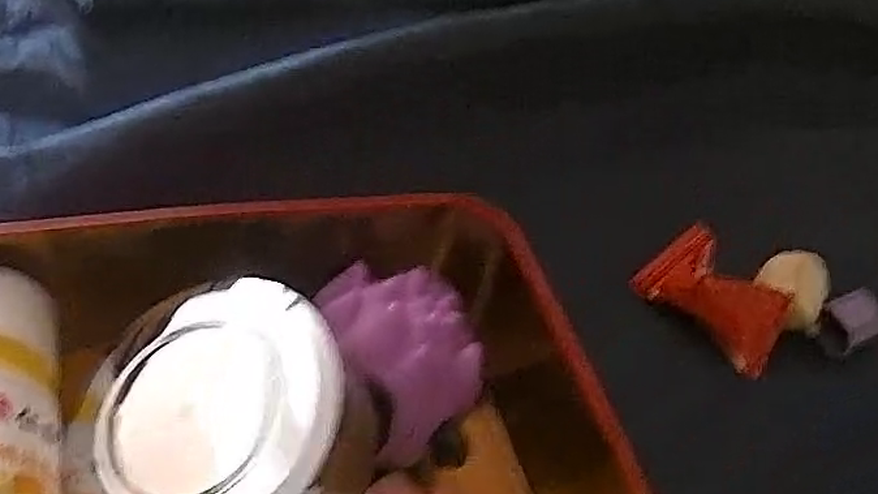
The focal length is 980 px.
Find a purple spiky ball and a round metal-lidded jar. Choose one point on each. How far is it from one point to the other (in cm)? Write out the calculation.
Purple spiky ball: at (403, 355), depth ≈ 24.7 cm
Round metal-lidded jar: at (220, 420), depth ≈ 22.5 cm
Gap across the image ≈ 4.7 cm
Depth gap = 24.7 - 22.5 = 2.2 cm
Distance = √(gap across the image² + depth gap²) = √(4.7² + 2.2²) = 5.2 cm
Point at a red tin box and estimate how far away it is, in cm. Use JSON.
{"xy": [585, 394], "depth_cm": 23.4}
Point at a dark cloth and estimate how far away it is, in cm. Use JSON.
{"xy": [572, 94], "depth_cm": 38.2}
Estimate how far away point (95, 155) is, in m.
0.312
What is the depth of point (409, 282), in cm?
26.0
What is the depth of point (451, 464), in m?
0.255
